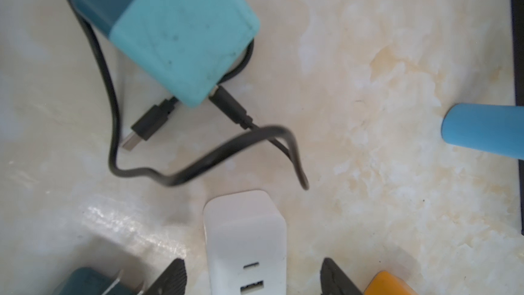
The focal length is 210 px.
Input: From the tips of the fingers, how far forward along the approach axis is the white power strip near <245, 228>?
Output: 1.0 cm
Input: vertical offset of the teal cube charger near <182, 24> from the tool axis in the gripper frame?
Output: 9.3 cm up
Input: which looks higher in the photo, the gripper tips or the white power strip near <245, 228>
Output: The white power strip near <245, 228>
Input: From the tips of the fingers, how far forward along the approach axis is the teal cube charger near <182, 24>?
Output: 1.4 cm
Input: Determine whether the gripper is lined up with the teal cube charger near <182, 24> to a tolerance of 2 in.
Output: Nope
